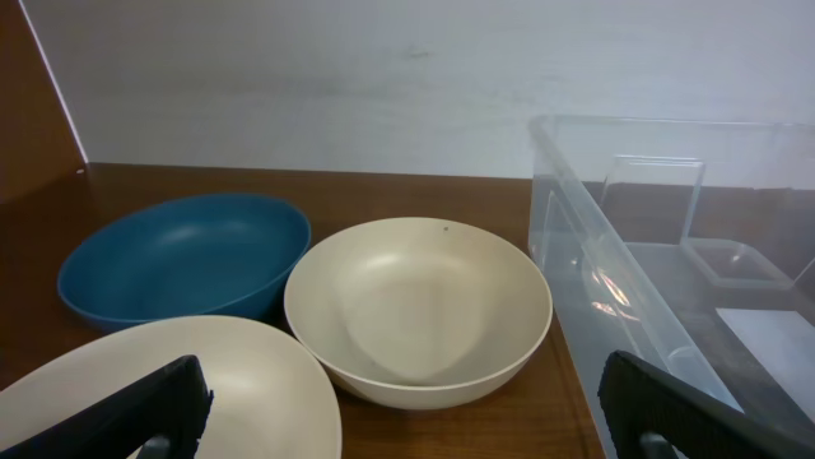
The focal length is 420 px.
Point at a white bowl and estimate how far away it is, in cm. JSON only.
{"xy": [417, 298], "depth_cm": 37.3}
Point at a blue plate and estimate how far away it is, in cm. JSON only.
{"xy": [199, 255], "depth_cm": 42.6}
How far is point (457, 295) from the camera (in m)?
0.38
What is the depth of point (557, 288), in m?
0.31
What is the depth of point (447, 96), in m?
0.57
